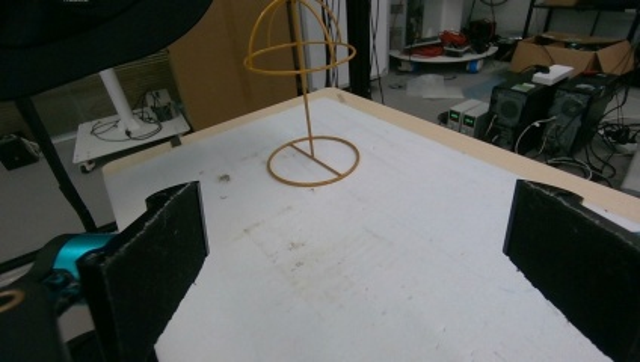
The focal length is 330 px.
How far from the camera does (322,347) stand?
29.8cm

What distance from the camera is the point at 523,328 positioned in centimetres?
29.7

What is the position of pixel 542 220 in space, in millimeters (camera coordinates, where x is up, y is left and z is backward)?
(-9, -51, -74)

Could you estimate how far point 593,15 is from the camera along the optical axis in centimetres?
268.7

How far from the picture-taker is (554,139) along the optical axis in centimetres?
158.0

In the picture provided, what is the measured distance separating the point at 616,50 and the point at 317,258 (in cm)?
266.9

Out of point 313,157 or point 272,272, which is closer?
point 272,272

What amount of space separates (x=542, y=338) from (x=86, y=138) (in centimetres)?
270.0

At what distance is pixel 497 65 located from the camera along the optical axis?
2.938 meters

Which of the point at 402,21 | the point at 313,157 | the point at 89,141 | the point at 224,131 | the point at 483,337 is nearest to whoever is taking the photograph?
the point at 483,337

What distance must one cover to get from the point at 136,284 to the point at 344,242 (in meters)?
0.355

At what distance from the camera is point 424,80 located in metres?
2.773

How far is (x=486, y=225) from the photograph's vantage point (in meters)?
0.406

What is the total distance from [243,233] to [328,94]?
542mm

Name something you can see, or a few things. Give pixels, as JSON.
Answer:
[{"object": "stand", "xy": [308, 118]}]

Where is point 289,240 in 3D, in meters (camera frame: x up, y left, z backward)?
(-0.076, 0.039, -0.416)

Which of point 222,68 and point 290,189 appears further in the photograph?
point 222,68

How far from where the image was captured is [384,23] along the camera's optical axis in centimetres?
236.9
